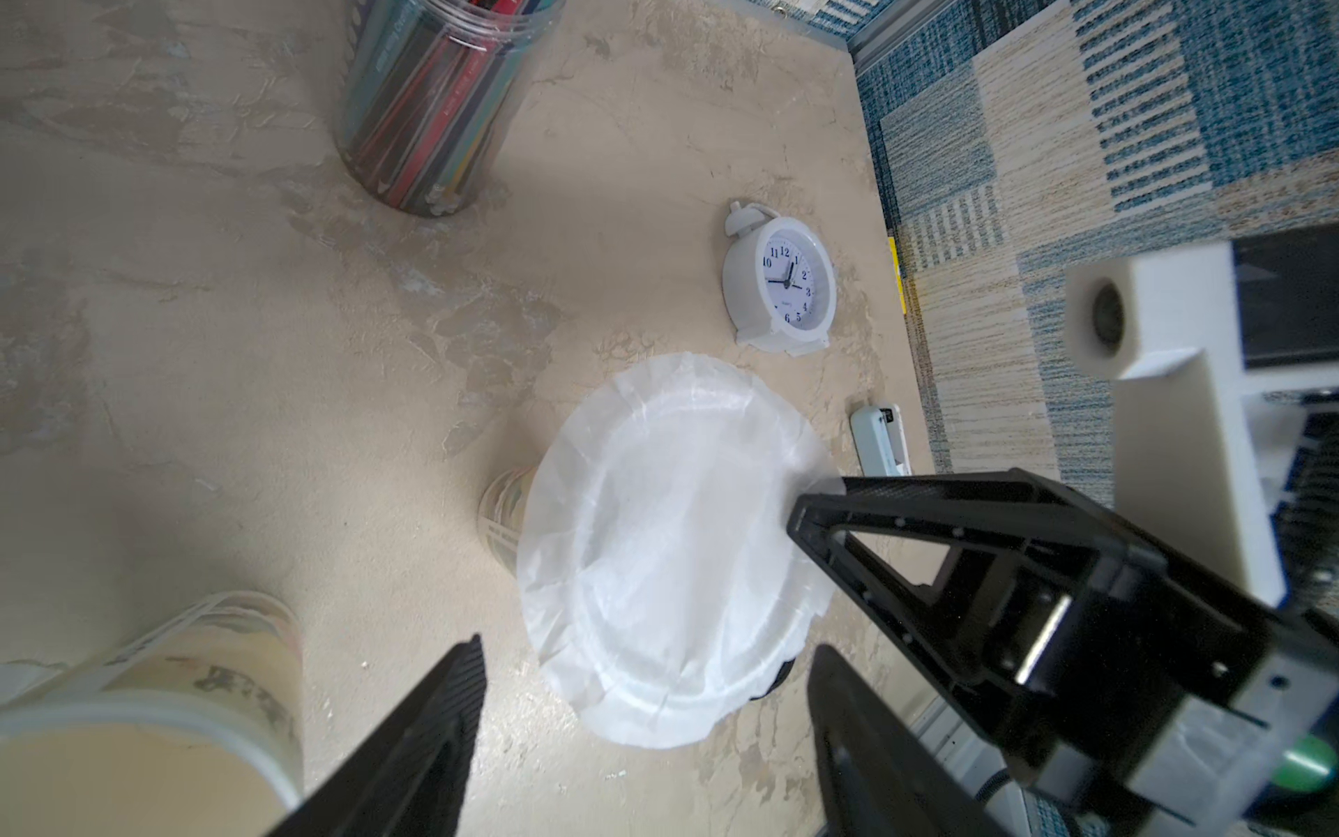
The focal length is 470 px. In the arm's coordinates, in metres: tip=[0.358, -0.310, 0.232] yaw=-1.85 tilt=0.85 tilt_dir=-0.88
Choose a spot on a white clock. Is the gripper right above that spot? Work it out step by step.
White clock: at (778, 280)
Going straight down, the gripper lands at: (556, 623)
Gap right in the picture: about 0.251 m
Gap up in the picture: about 0.214 m
Picture right, in the arm's axes = (cos(yaw), sin(yaw)) = (cos(-1.85), sin(-1.85)) = (-0.276, -0.961)
Picture up, in the arm's axes = (-sin(yaw), cos(yaw)) = (0.961, -0.276)
Move = gap right * picture right + gap up * picture up = 0.251 * (-0.276, -0.961) + 0.214 * (0.961, -0.276) = (0.136, -0.300) m
Target = tip + move = (0.358, -0.310) + (0.136, -0.300) = (0.494, -0.610) m
Distance to move = sqrt(0.136^2 + (-0.300)^2) = 0.329 m
Lined up (within 0.02 m)? 0.329 >= 0.02, so no
